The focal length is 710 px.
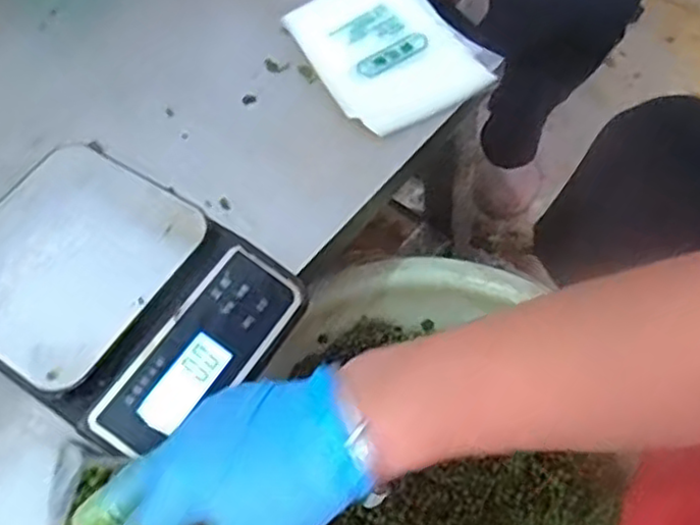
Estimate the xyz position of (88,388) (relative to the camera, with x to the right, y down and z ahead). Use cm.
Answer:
(-15.7, 7.5, 43.8)

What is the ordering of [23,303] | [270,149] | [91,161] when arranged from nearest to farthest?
[23,303] → [91,161] → [270,149]

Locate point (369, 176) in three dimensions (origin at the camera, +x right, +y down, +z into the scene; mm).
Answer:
(15, -65, 535)

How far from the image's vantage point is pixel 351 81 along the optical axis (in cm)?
56.2

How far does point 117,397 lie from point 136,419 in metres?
0.018

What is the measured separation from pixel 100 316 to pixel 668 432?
0.326m

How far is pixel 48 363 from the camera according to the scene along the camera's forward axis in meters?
0.432

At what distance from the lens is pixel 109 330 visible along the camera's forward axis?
440mm

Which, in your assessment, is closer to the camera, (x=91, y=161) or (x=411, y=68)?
(x=91, y=161)

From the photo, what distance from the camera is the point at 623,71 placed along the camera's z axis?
1.130 metres

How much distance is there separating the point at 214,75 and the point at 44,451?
325mm

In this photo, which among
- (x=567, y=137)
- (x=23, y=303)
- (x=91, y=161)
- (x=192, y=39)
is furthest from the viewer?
(x=567, y=137)

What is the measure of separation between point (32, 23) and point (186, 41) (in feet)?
0.533

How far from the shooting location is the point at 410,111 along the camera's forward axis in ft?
1.795

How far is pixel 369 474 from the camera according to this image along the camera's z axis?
0.303 m

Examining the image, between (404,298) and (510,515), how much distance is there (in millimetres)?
198

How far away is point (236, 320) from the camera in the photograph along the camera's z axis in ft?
1.518

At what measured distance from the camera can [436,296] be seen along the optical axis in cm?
62.4

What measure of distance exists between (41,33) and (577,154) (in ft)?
2.435

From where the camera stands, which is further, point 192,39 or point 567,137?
point 567,137

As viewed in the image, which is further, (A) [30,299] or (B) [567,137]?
(B) [567,137]

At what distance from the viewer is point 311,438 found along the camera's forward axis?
30.5 centimetres

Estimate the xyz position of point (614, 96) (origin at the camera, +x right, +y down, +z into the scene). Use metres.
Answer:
(0.429, -0.269, 1.117)
